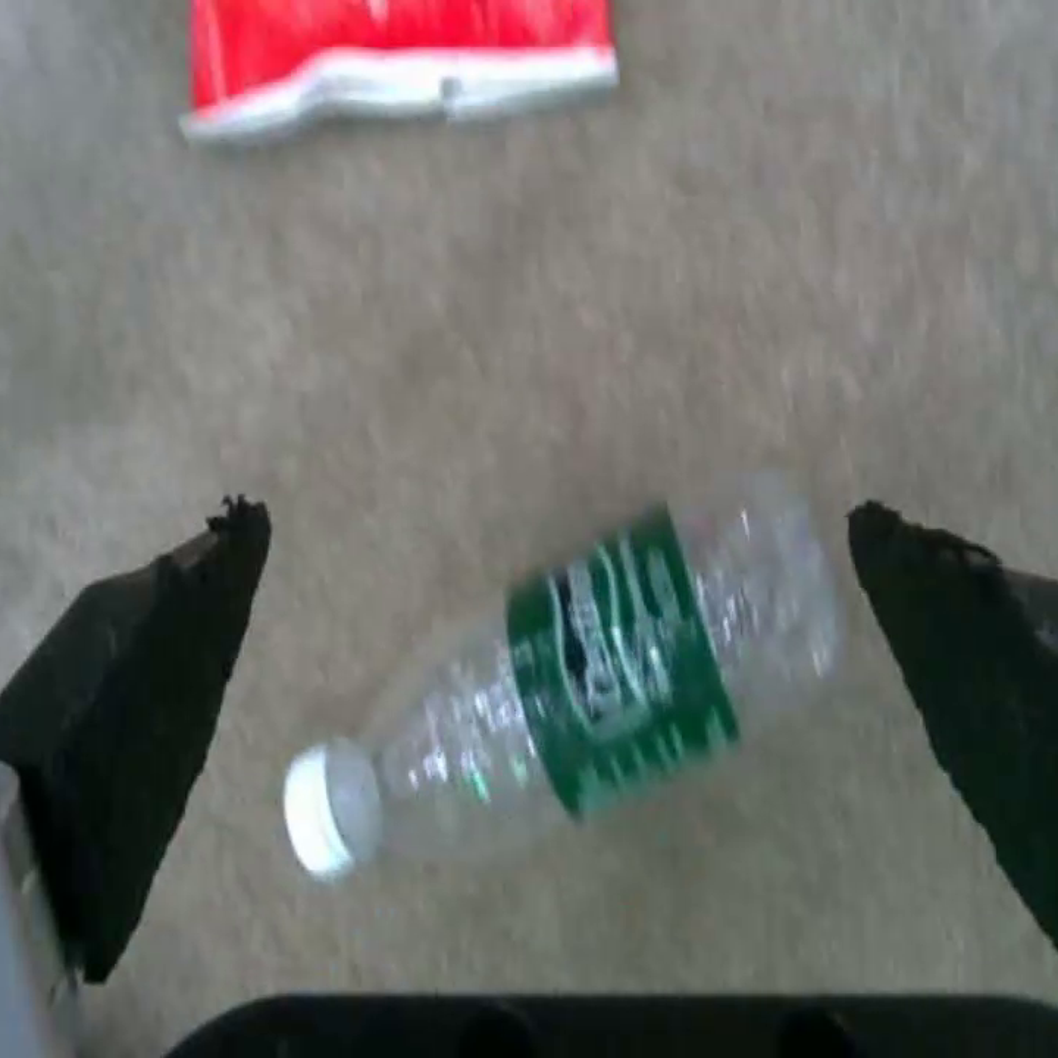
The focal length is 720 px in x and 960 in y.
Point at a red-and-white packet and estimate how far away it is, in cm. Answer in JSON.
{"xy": [279, 63], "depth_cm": 26.5}
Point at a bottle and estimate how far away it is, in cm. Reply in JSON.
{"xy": [628, 663], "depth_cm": 19.3}
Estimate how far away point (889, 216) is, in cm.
24.5
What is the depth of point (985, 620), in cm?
9.1
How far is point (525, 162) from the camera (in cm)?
26.5
